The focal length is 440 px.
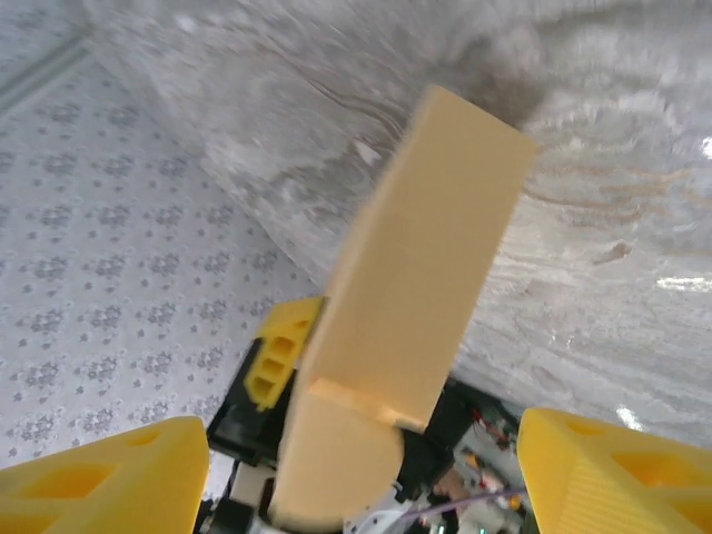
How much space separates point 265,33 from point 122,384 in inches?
27.06

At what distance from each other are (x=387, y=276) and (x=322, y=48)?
149mm

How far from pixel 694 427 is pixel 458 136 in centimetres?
22.3

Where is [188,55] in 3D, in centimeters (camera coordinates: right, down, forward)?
(-14.4, -18.1, 36.7)

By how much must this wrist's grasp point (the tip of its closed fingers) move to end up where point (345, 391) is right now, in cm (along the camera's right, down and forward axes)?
(-0.5, 0.0, 3.3)

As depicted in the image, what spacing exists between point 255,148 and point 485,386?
35.3cm

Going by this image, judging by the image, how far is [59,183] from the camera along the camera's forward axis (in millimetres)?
712

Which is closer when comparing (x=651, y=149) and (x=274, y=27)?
(x=651, y=149)

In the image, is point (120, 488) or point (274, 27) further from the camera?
point (274, 27)

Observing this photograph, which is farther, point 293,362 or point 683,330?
point 293,362

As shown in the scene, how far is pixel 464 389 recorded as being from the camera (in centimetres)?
54.3

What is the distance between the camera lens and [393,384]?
12.8 cm

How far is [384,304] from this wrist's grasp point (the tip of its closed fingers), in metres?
0.041

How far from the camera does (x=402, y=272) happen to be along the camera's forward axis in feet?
0.415

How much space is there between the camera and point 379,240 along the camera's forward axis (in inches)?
4.93

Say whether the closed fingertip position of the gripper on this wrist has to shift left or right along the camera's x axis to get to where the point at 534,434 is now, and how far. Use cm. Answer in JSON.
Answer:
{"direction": "right", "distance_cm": 3.4}

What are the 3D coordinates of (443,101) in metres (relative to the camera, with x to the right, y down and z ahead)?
(0.026, -0.049, 0.129)

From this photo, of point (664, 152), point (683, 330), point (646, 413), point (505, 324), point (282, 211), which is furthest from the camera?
point (282, 211)

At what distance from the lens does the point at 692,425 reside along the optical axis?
0.233m

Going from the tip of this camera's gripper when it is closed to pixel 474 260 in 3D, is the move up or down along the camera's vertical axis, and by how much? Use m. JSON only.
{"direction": "up", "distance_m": 0.037}

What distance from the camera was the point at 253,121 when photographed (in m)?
0.377

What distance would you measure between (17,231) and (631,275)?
84.1 centimetres

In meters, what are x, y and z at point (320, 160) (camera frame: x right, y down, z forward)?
(-0.028, -0.082, 0.333)

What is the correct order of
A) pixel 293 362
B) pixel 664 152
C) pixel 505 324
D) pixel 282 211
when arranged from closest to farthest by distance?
pixel 664 152, pixel 293 362, pixel 505 324, pixel 282 211

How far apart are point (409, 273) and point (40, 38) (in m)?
0.802

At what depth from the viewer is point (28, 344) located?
69.6 centimetres

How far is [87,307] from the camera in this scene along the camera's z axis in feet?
2.370
